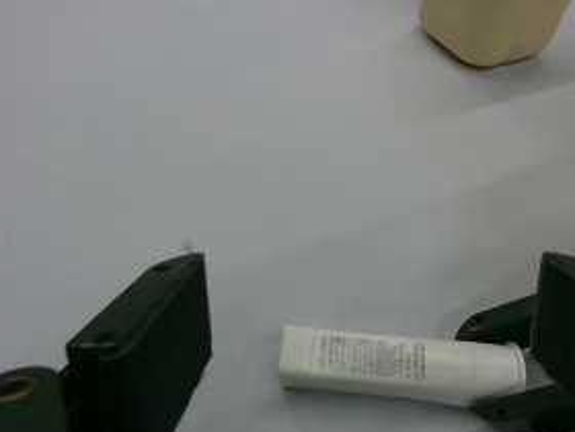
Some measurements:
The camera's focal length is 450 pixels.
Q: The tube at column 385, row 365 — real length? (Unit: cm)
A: 8.8
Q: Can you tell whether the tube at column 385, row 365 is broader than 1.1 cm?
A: Yes
